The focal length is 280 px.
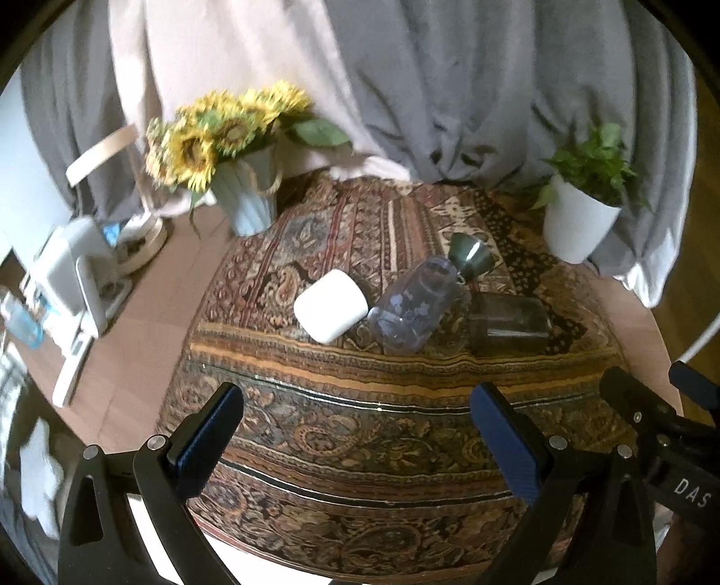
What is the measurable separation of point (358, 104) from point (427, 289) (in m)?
0.422

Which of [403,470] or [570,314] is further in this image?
[570,314]

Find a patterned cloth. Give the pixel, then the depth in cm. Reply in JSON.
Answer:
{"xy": [360, 432], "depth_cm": 25.9}

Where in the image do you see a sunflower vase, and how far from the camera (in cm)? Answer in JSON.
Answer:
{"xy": [247, 198], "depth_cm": 41.9}

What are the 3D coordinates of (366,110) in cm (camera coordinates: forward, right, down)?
(45.9, 1.8, -39.4)

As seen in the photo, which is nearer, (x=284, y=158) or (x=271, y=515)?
(x=271, y=515)

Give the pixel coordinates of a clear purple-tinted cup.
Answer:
[413, 305]

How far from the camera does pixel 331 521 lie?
20.0 centimetres

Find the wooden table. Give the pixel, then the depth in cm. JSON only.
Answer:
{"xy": [149, 323], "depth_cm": 36.2}

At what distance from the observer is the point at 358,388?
0.290 m

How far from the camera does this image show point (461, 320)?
337 mm

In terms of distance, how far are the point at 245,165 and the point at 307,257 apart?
0.180m

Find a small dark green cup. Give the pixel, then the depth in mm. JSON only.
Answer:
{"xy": [472, 254], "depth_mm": 349}

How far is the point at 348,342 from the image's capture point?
33.0 cm

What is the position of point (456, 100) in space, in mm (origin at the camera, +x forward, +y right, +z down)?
(355, 171, -351)

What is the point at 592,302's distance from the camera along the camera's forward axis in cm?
34.3

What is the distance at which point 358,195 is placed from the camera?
1.826 feet

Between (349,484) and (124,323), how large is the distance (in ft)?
1.495

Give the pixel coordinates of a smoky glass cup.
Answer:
[511,319]

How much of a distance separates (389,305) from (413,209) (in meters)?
0.309

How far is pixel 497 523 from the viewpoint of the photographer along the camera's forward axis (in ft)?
0.593

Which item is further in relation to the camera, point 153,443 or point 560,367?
point 560,367

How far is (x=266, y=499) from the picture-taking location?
0.212 meters
